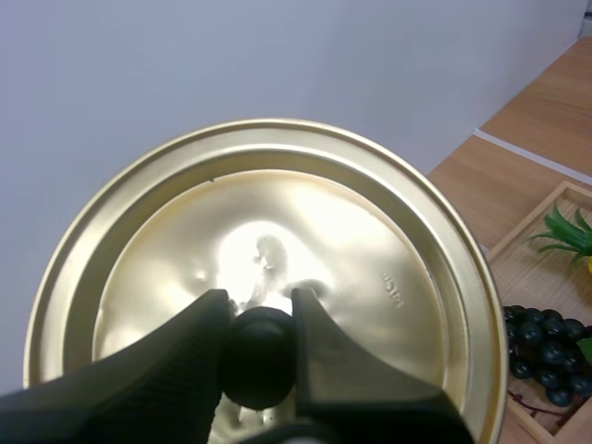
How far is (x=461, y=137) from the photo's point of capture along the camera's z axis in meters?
0.553

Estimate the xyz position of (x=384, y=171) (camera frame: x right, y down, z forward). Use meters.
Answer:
(0.035, -0.021, 0.153)

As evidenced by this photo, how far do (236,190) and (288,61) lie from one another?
176 mm

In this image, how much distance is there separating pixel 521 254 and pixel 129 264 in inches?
16.93

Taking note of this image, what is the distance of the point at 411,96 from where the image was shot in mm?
423

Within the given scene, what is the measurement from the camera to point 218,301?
0.117 meters

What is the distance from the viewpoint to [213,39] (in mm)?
242

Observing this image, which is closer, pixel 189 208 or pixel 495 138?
pixel 189 208

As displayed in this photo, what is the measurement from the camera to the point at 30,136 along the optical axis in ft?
0.672

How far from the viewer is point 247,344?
11.2 centimetres

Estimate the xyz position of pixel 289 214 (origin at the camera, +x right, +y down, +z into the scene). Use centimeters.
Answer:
(-0.6, -0.3, 15.8)

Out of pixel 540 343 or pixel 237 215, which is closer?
pixel 237 215

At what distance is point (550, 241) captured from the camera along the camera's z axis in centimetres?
42.3

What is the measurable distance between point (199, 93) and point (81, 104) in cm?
7.6

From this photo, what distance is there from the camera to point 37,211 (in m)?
0.230

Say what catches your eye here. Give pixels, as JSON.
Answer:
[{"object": "lid", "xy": [278, 268]}]

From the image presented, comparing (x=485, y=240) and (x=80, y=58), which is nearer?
(x=80, y=58)

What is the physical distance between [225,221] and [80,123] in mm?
132
